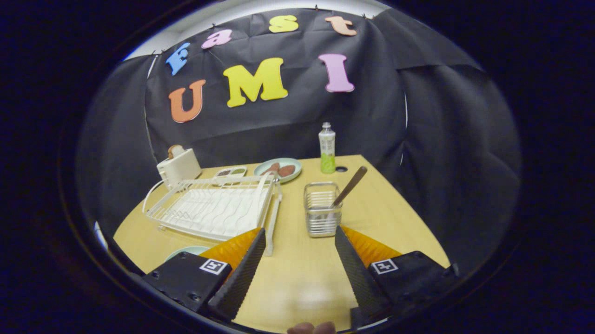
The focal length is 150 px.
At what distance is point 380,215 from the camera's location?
1.052 ft

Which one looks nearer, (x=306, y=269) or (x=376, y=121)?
(x=306, y=269)

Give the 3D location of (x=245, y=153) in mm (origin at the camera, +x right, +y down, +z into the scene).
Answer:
(-336, -116, 850)

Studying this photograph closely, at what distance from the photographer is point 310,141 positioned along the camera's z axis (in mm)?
836

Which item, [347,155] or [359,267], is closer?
[359,267]

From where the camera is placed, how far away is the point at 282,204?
0.42 m

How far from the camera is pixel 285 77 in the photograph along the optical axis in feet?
2.20

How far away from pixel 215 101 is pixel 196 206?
69.6 cm

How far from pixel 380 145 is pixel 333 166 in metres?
0.47

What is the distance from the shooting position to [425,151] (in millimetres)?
609

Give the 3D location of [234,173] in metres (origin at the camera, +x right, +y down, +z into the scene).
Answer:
(-0.314, 0.017, 0.651)

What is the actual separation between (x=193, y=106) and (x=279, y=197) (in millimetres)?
869

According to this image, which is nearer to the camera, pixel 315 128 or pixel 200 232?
pixel 200 232

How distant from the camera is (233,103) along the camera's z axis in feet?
2.34

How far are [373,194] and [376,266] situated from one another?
391 millimetres

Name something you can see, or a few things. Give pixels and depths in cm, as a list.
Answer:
- counter (297,278): 18.9 cm

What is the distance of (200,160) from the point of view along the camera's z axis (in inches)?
33.34

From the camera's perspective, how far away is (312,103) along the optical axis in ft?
2.42
